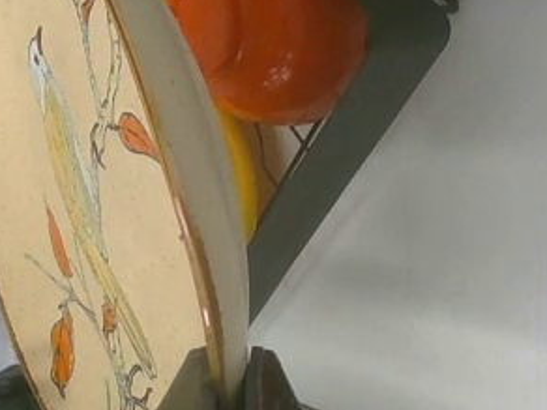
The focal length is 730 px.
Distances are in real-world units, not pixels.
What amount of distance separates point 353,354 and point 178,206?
343 millimetres

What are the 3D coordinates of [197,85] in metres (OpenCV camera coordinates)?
(-0.013, -0.020, 0.127)

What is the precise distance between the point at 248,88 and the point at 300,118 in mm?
36

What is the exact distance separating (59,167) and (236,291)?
0.335 ft

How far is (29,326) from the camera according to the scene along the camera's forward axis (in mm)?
263

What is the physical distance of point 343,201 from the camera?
42.2 centimetres

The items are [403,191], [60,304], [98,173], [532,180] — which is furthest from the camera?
[403,191]

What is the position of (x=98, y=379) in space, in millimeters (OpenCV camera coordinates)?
(-57, 57, 231)

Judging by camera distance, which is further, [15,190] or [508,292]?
[508,292]

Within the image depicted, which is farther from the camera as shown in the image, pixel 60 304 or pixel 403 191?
pixel 403 191

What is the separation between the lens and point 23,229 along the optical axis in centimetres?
24.8

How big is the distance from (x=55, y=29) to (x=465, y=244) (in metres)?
0.244

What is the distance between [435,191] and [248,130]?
0.402 ft

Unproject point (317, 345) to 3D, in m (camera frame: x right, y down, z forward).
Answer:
(0.028, 0.090, 0.464)

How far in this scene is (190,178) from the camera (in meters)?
0.119

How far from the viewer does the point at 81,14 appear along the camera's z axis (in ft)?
0.543

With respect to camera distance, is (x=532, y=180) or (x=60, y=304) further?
(x=532, y=180)

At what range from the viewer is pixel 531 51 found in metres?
0.321

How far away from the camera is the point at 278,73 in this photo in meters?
0.347

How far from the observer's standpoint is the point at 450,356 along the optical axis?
0.384 metres

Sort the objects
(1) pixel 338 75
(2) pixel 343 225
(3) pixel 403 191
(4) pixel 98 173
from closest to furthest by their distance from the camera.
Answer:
(4) pixel 98 173 < (1) pixel 338 75 < (3) pixel 403 191 < (2) pixel 343 225

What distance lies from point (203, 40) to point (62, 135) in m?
0.166

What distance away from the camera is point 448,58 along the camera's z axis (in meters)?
0.352
